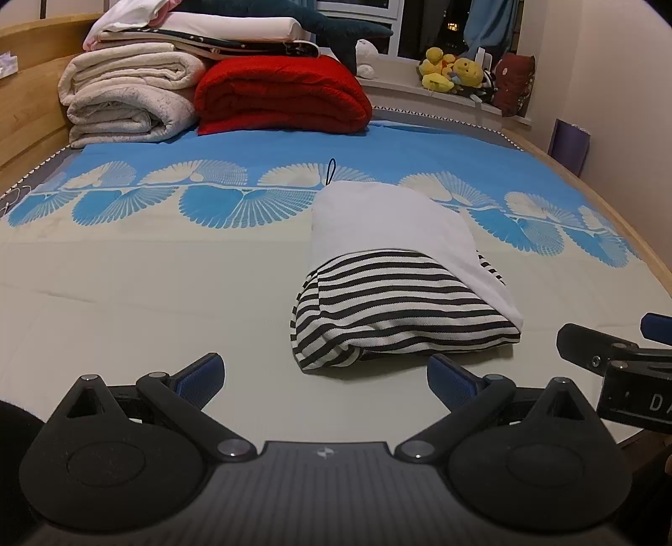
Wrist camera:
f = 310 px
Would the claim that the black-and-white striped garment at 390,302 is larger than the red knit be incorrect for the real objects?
Yes.
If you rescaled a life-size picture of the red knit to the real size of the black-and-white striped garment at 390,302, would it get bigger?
No.
